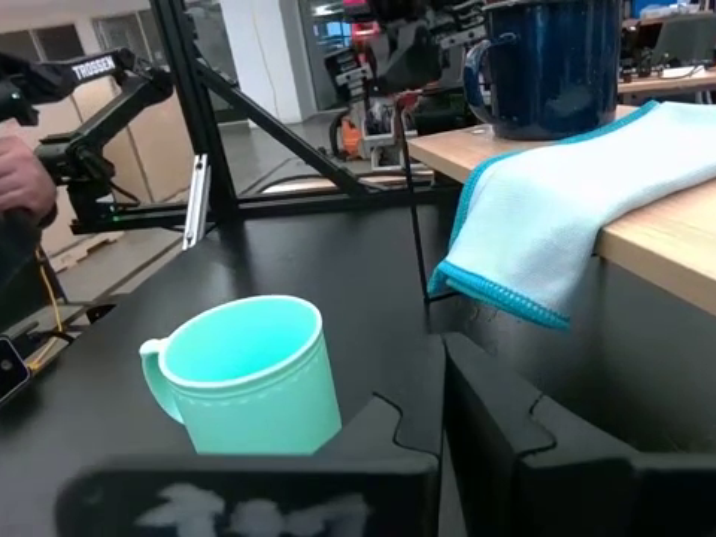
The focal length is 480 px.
1. If the robot finishes with the handle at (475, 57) and moves on to the turquoise cup, is its sideways motion in the image to the right or left?
Left
2. To tap the navy mug on the edge farthest from the gripper, which edge should the gripper aim for, left or right as seen by the camera?
Right
3. After the wrist spins the camera 360 degrees about its viewing axis, where does the navy mug appear, left or right?
Right
4. Would a hand coming straight in from the right edge of the frame pass the handle's horizontal position before reaching the turquoise cup's?
Yes
